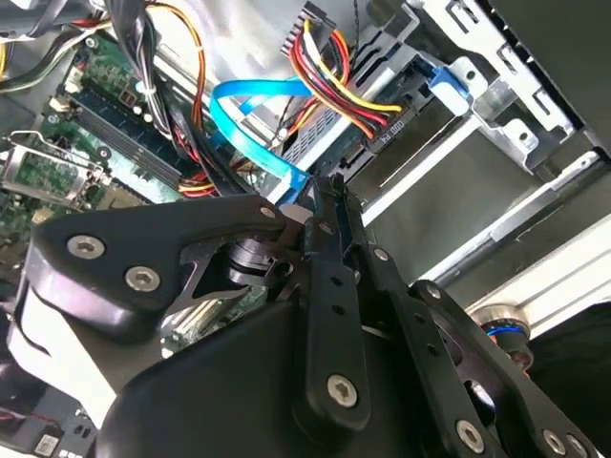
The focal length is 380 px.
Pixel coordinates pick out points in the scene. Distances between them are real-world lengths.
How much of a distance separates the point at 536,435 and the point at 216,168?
215 mm

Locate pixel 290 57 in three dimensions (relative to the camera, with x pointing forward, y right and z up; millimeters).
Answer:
(163, -6, 73)

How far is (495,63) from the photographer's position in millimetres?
131

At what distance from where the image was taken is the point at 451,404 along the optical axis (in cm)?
7.1

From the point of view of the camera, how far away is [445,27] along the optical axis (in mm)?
125

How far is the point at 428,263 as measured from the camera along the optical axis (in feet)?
0.74

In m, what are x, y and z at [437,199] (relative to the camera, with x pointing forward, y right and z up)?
(0.250, 0.088, 0.018)

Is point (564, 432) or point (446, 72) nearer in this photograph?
point (564, 432)

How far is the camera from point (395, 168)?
170 mm

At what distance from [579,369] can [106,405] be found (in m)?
0.79

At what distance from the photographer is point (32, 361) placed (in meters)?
0.07

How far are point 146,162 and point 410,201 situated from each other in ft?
0.69

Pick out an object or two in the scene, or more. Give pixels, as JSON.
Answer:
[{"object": "flat blue cable", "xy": [234, 131]}]

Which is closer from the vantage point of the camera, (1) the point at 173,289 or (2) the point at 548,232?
(1) the point at 173,289

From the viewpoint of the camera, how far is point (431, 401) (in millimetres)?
70

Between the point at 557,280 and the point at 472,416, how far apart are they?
40.8cm

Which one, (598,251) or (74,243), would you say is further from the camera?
(598,251)

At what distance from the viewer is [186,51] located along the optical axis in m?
0.28
